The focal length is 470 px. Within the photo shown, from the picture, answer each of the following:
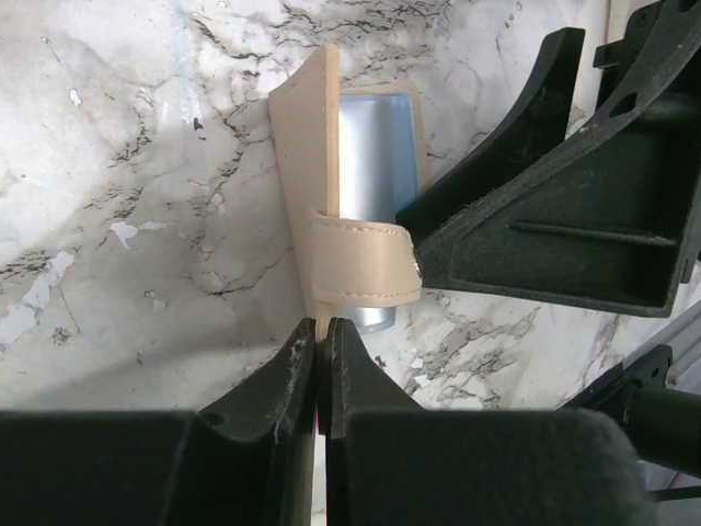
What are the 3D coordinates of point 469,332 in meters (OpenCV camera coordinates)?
(0.069, 0.040, 0.275)

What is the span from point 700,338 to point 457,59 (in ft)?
1.57

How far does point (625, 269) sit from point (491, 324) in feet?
0.44

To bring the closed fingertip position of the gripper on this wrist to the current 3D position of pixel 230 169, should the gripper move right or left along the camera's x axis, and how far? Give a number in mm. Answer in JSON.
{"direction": "left", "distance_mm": 38}

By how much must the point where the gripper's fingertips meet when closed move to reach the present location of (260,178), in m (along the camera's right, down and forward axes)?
(-0.029, -0.054, 0.039)

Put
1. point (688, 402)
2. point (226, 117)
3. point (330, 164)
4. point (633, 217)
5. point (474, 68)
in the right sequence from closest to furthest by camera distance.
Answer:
point (330, 164)
point (633, 217)
point (226, 117)
point (474, 68)
point (688, 402)

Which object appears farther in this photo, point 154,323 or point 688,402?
point 688,402

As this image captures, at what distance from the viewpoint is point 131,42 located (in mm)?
157

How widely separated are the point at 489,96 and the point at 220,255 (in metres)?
0.19

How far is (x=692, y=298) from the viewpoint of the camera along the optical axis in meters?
0.51

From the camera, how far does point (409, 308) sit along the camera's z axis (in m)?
0.24

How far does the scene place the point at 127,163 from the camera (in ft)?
0.52

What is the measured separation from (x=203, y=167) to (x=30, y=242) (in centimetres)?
6.1

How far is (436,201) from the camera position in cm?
21.6

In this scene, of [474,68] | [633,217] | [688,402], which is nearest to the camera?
[633,217]

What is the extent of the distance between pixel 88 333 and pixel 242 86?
10.5 centimetres

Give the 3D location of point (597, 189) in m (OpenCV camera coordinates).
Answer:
(0.079, -0.024, 0.152)

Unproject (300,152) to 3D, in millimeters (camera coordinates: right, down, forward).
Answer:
(-16, -35, 150)

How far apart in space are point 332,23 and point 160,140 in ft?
0.31

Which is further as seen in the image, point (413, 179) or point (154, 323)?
point (413, 179)

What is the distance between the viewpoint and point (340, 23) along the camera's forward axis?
208mm

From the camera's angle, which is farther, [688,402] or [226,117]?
[688,402]

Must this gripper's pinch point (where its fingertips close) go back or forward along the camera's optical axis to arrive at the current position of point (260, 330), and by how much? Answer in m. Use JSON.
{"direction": "forward", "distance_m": 0.042}

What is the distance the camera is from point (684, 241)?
5.60 inches

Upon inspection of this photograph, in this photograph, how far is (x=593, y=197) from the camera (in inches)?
6.00

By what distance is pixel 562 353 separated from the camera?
1.123ft

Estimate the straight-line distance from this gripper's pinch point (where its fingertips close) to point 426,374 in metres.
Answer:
0.12
